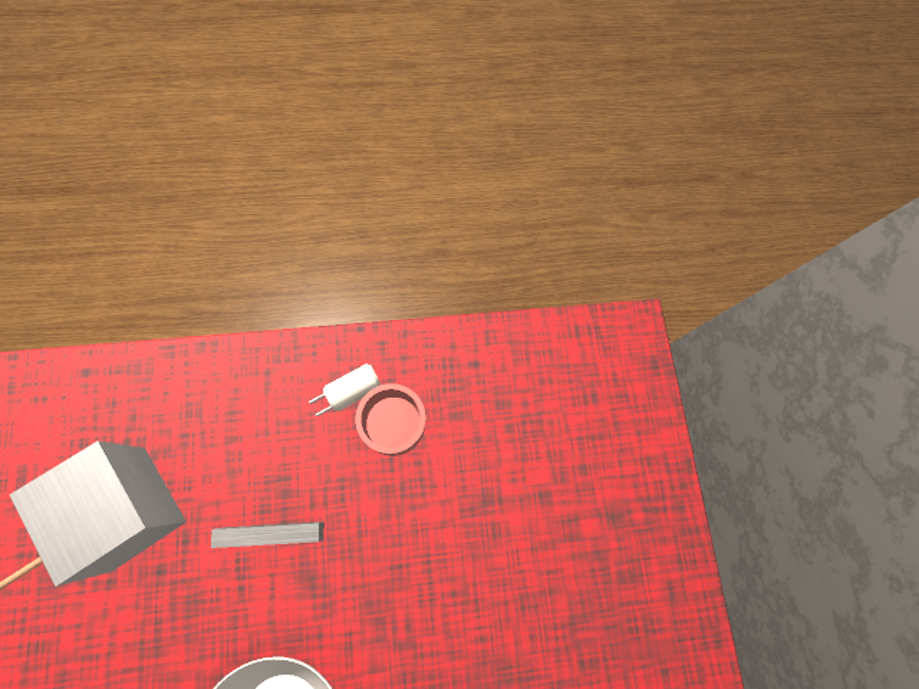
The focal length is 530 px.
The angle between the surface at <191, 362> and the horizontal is 0 degrees.
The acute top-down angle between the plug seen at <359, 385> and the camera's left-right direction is 30 degrees.
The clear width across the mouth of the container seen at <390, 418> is 4.8 centimetres.
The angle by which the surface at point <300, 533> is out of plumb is 89 degrees.
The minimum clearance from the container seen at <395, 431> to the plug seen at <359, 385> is 0.5 centimetres.
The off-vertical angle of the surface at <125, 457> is 0 degrees.
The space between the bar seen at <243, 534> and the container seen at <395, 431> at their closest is 7.2 centimetres.
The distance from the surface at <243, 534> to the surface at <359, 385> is 15.0 centimetres.
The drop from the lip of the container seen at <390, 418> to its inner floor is 3.9 centimetres.
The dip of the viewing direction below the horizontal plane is 74 degrees.
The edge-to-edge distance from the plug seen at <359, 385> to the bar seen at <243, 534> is 8.9 centimetres.
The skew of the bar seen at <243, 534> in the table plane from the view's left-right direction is 3 degrees.
